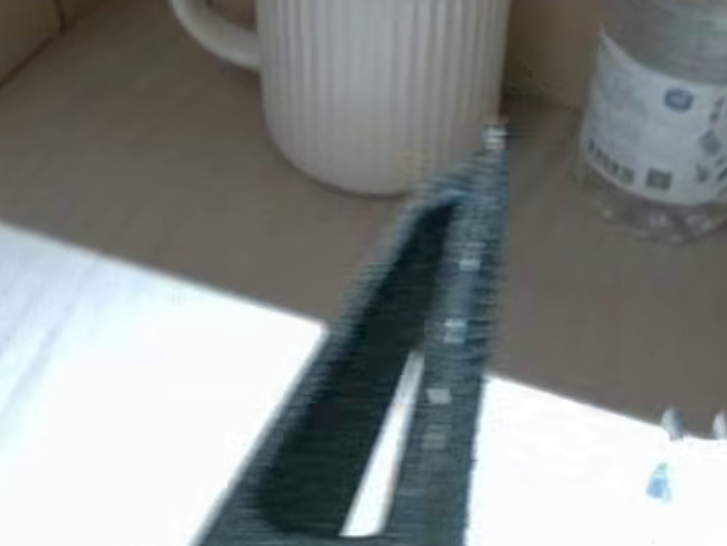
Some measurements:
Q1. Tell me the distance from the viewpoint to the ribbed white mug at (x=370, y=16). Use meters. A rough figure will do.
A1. 0.38 meters

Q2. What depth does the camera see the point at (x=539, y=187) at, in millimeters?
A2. 446 millimeters

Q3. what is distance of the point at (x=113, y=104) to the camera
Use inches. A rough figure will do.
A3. 19 inches

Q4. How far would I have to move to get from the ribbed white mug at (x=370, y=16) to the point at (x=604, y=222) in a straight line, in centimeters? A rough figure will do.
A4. 12 centimeters

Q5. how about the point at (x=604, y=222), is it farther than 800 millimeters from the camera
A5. no

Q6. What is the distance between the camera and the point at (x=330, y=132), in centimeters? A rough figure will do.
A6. 42 centimeters

